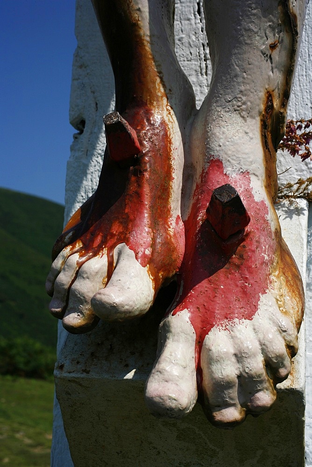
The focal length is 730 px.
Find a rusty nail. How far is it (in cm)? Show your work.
Position in the image: (227, 211)
Opposite edges: (222, 185), (230, 235)
Size in pixels = sqrt((230 - 222)**2 + (235 - 185)**2) = 51 px
Actual size ~ 3.5 cm
Depth = focal length * actual size / size in pixels = 730 * 3.5 / 51 = 50.1 cm
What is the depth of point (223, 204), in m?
0.494
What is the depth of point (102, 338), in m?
0.591
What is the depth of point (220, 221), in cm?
50.9
